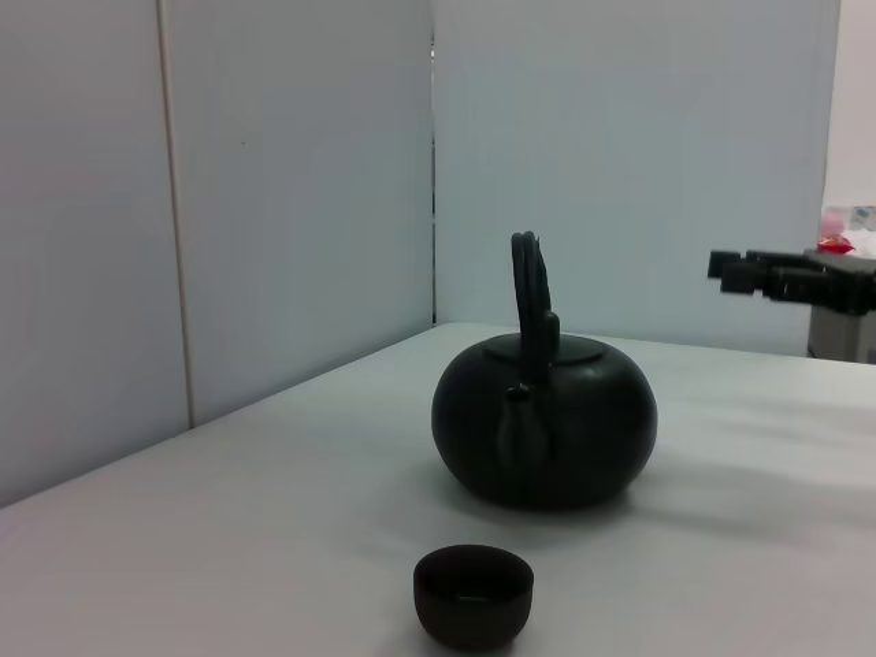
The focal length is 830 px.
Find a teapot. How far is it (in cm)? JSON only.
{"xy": [546, 423], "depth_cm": 43.4}
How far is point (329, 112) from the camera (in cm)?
74.5
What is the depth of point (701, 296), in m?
0.848
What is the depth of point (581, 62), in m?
0.842
